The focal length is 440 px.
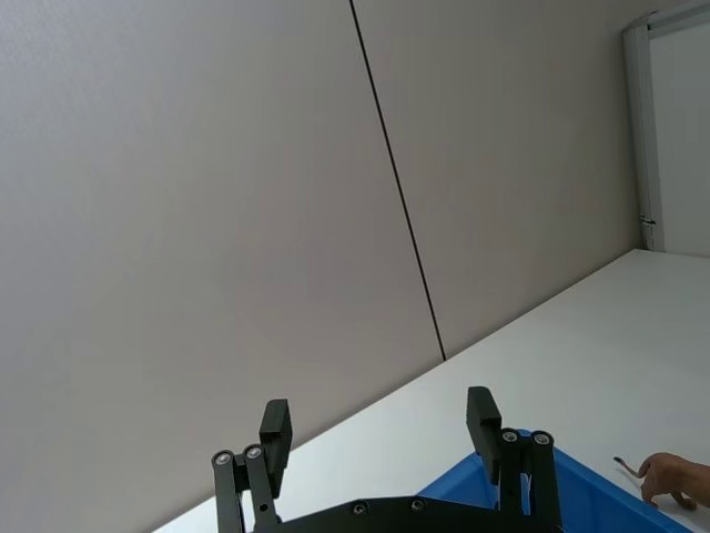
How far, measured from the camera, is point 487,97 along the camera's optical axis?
1.912 feet

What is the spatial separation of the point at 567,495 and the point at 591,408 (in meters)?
0.163

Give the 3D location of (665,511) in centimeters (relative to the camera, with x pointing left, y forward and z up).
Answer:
(-23.8, 33.5, -19.4)

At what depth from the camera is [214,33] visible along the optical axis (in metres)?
0.429

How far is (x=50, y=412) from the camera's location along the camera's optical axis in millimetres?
415

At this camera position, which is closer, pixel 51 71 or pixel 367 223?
pixel 51 71

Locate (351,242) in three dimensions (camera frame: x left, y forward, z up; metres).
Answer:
(0.007, 0.529, 0.021)

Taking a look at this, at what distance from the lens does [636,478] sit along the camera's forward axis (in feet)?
1.196

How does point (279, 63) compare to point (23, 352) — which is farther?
point (279, 63)

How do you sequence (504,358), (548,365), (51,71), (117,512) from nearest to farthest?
1. (51,71)
2. (117,512)
3. (548,365)
4. (504,358)

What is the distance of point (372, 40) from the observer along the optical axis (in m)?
0.502

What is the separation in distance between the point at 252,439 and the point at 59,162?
1.154ft

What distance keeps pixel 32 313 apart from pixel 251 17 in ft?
1.165

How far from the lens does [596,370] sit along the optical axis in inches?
19.80

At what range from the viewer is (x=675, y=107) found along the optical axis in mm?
633

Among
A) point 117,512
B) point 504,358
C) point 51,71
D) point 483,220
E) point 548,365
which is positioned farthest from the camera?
point 483,220

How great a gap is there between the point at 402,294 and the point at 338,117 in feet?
0.769

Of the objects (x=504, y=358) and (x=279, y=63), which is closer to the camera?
(x=279, y=63)

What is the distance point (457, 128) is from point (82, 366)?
50.7 centimetres

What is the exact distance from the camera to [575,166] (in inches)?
26.55

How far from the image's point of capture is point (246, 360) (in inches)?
19.45

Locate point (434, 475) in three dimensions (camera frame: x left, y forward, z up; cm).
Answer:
(-7.6, 42.9, -21.2)

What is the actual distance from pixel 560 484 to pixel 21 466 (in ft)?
1.562
